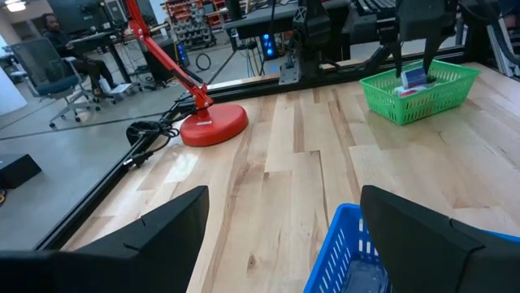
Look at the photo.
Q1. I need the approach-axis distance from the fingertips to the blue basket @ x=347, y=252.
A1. About 0.098 m.

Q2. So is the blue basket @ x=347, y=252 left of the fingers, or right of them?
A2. Easy: right.

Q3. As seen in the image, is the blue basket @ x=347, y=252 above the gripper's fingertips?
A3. No.

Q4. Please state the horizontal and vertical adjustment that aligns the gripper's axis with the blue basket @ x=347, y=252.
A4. You'd move 0.068 m right and 0.117 m down.

